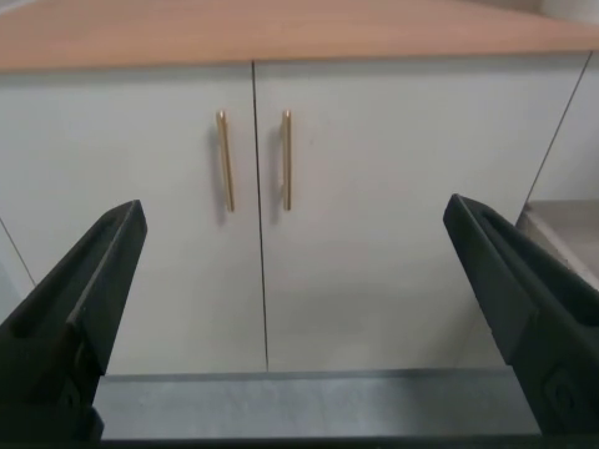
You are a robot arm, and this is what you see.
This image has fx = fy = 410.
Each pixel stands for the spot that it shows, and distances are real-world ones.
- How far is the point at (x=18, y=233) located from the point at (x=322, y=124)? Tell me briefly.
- Around 50.6 cm.
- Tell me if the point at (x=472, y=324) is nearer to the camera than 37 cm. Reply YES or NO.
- NO
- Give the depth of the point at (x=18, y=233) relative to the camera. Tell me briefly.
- Depth: 60.5 cm.
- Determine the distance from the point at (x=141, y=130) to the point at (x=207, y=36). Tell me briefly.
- Estimated: 15.0 cm.
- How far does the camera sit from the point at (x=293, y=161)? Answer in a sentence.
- It's roughly 57.6 cm from the lens.
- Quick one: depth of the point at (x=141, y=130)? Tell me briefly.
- 52.5 cm or so.
